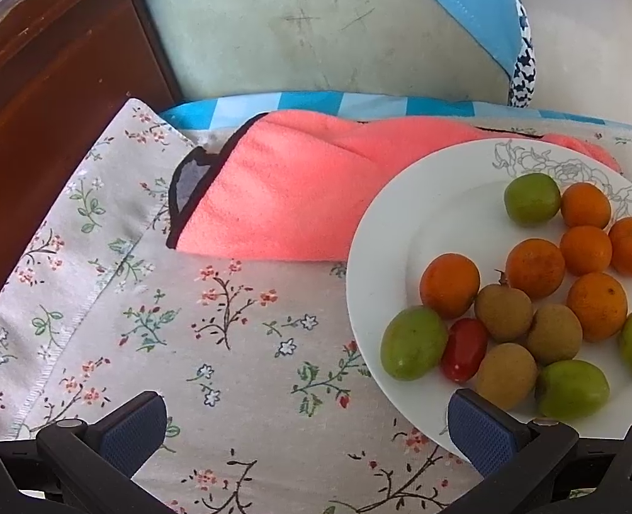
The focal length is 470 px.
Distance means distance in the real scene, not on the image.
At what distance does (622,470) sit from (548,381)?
5.00 inches

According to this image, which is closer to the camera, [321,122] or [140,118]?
[321,122]

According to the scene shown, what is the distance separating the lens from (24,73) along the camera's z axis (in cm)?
26.3

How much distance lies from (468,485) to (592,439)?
12.0 cm

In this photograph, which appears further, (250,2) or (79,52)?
(250,2)

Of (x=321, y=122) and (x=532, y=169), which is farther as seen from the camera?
(x=321, y=122)

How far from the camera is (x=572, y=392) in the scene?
177 millimetres

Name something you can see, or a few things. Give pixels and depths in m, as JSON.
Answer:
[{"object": "pink towel", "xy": [296, 201], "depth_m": 0.279}]

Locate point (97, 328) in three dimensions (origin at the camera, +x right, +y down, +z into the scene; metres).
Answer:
(-0.141, 0.045, 0.278)

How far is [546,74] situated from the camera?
91.0cm

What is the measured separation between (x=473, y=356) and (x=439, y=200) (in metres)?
0.10

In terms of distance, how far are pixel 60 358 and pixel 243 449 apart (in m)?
0.15

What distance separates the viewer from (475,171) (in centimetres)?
27.6

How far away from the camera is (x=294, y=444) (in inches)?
8.40

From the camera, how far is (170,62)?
42.7cm

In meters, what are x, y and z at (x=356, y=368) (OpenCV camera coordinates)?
(0.021, 0.056, 0.232)

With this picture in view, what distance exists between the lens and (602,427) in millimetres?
179

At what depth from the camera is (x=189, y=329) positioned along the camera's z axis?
0.26 m
